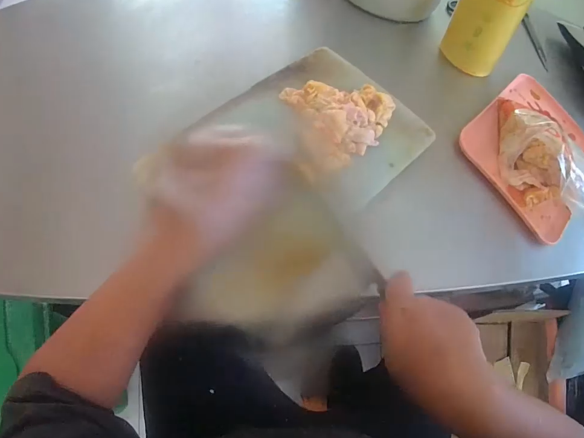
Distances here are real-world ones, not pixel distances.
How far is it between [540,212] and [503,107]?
0.589 ft

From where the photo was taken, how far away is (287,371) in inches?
43.00

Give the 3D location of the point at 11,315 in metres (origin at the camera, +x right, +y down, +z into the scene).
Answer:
(-0.561, 0.197, 0.576)

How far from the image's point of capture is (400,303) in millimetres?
321

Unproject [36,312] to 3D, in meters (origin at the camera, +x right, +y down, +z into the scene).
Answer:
(-0.511, 0.192, 0.604)

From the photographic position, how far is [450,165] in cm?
48.9

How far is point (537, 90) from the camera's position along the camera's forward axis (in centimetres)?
56.2

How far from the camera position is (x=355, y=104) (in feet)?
1.527

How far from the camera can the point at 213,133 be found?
44.8 cm

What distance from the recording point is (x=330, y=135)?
0.450 m

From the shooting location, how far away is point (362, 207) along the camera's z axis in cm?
45.5

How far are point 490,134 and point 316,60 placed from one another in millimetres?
288

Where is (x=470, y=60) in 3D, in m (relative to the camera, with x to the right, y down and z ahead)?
(0.306, -0.262, 0.530)

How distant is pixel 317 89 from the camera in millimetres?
476
